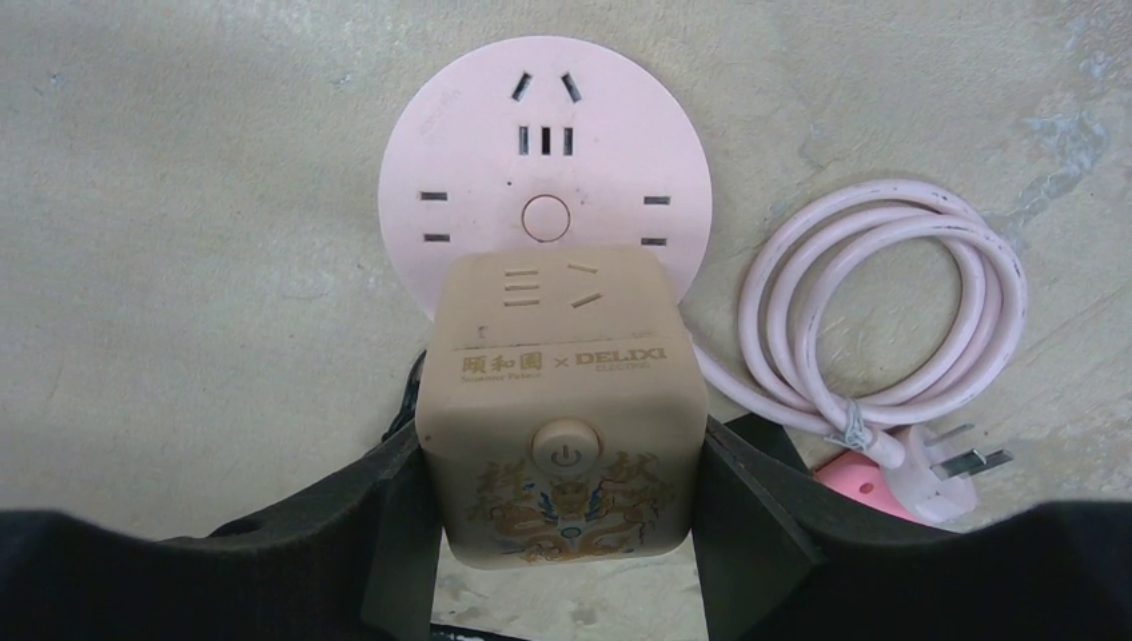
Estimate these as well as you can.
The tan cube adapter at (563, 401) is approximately 2.2 inches in width.
